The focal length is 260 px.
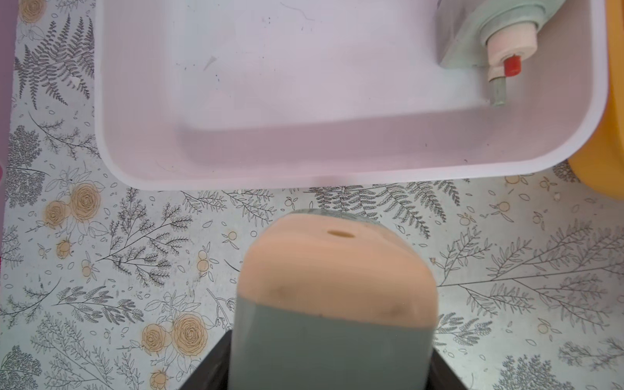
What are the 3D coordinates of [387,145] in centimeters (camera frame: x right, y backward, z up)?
(6.9, -23.3, 4.3)

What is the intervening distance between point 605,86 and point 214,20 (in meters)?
0.319

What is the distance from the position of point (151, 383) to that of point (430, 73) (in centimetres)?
39.4

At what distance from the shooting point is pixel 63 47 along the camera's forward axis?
31.7cm

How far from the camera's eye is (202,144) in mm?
273

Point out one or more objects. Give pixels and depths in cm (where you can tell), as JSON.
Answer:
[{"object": "mint green pencil sharpener", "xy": [338, 282]}, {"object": "white storage box", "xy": [142, 150], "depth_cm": 24.3}]

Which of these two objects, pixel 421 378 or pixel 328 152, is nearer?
pixel 421 378

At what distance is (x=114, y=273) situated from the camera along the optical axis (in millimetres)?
292

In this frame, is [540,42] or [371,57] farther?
[371,57]

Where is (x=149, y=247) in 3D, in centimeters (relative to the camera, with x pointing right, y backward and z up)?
(-17.1, -28.4, -5.1)

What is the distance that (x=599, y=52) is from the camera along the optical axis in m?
0.142

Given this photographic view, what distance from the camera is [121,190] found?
0.294 m

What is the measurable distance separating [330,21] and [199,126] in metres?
0.164

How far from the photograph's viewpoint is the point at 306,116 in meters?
0.249

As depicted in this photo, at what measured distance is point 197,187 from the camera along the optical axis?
0.627ft

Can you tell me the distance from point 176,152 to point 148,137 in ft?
0.099

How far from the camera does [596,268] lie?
0.648ft

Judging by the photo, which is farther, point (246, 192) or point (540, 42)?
point (246, 192)
